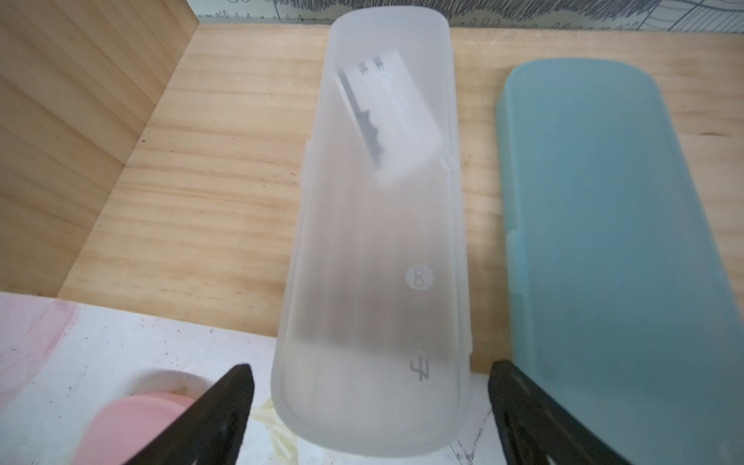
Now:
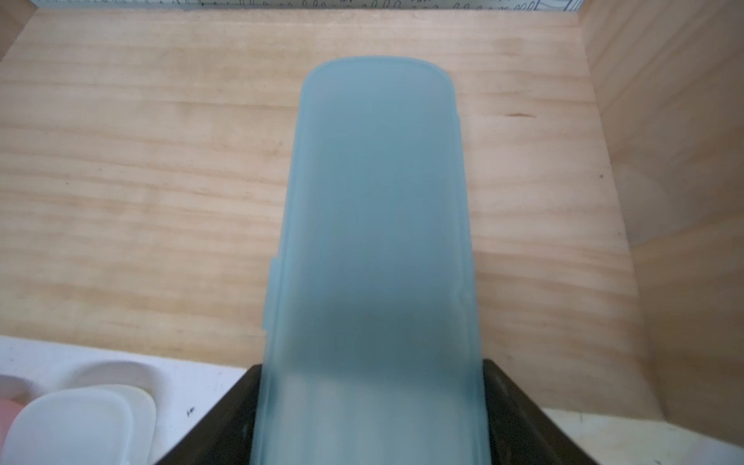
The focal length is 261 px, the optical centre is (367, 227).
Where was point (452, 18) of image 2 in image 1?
[616, 38]
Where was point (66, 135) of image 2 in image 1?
[252, 140]
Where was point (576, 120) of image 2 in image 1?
out of view
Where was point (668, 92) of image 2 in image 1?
out of view
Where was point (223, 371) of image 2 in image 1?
[379, 376]
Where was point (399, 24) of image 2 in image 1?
[563, 44]
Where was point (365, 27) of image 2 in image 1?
[529, 46]
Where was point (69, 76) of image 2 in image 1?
[243, 85]
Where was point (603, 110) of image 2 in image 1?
out of view
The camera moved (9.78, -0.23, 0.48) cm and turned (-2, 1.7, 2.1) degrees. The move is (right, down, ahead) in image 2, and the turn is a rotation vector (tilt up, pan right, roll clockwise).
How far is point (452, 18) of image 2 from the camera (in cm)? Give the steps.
Same point in image 1: (616, 38)
Lens distortion: small, but non-square pixels can throw off triangulation
Estimated depth ≈ 16.3 cm
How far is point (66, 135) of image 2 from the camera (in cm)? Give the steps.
Same point in image 1: (252, 140)
Lens distortion: small
Corrected for the turn = (252, 140) rotated by (2, -1.7, -2.1) degrees = (238, 133)
Shift in x = 238 − 66 = 172 px
Pixels from centre = 238 − 367 = -129 px
Depth = (focal length × move right − pixels from centre × move ahead) ÷ shift = (261 × 9.78 − (-129) × 0.48) ÷ 172 = (2552.58 − (-61.92)) ÷ 172 = 2614.5 ÷ 172 = 15.2 cm
